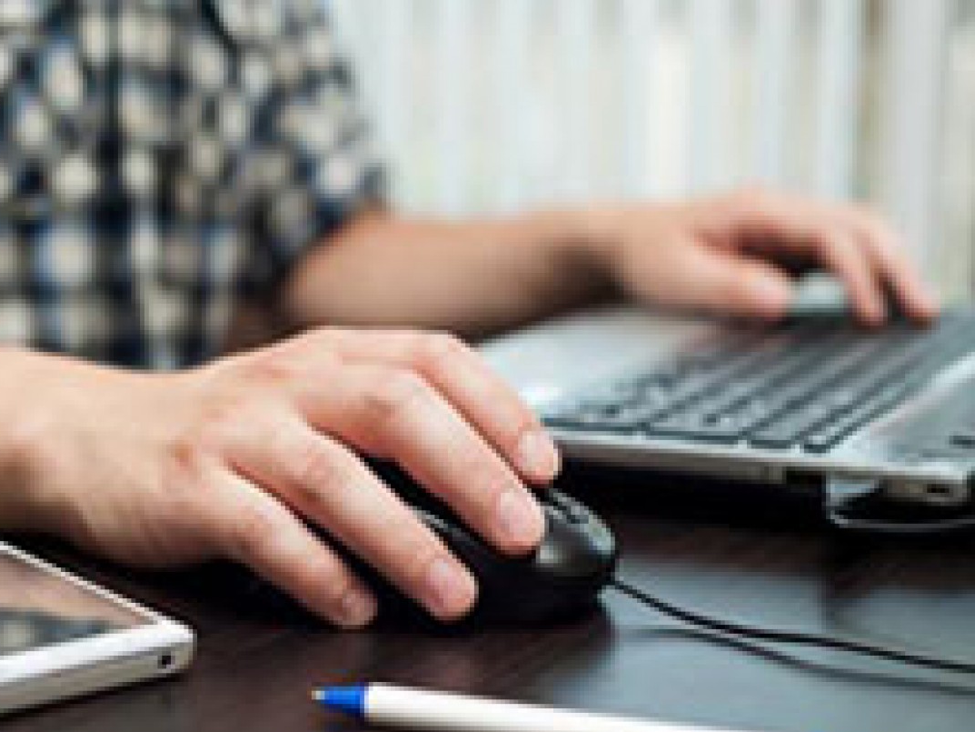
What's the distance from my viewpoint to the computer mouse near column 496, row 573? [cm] 56.9
